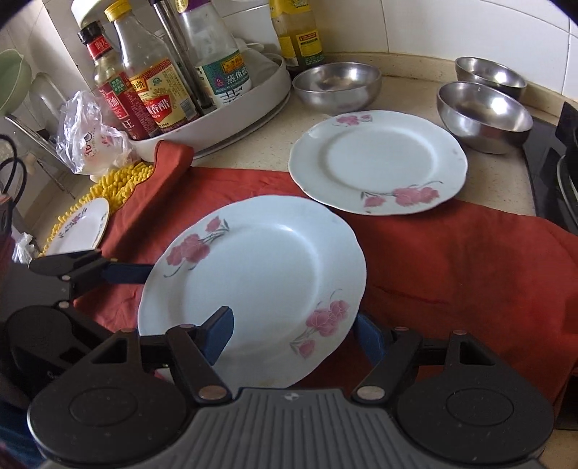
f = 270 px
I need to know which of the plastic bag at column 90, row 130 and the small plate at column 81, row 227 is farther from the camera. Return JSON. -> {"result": "small plate"}
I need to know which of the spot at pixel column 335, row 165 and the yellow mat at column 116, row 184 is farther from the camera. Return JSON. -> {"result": "yellow mat at column 116, row 184"}
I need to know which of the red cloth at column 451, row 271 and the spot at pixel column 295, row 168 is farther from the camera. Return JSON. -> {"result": "spot at pixel column 295, row 168"}
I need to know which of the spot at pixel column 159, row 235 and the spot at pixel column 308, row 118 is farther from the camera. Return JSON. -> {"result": "spot at pixel column 308, row 118"}
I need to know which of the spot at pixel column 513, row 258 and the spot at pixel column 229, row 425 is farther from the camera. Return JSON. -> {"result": "spot at pixel column 513, row 258"}
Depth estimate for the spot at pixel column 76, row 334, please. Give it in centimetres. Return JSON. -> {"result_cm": 11}
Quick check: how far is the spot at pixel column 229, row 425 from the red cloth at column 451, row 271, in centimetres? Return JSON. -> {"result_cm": 18}
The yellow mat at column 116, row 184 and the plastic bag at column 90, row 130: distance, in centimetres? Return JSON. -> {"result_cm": 10}
